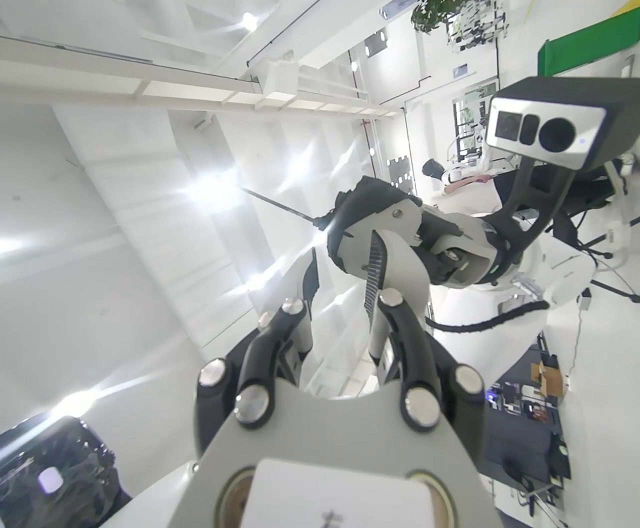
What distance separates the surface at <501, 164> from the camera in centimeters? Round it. approximately 227 centimetres
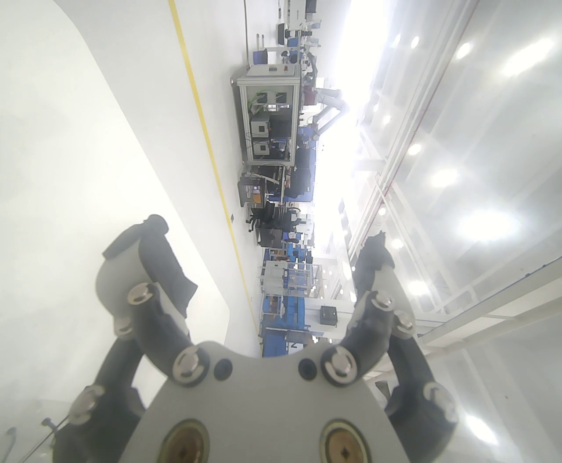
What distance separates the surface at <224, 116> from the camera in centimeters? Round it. approximately 240 centimetres
